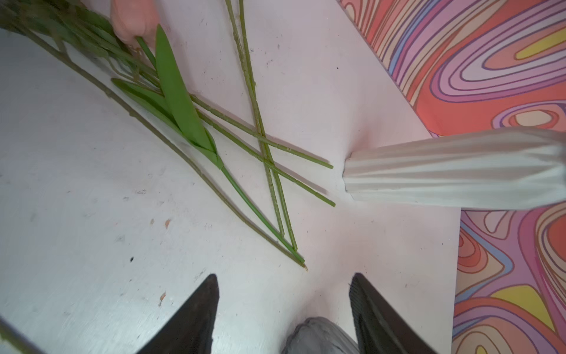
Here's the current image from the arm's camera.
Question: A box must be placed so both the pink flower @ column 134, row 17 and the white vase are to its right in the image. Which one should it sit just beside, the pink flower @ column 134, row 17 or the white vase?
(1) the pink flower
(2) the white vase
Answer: 1

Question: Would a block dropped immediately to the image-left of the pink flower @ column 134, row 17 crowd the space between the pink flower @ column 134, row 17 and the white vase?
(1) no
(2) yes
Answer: 1

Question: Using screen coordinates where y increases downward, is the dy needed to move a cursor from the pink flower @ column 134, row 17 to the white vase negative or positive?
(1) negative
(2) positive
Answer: 2

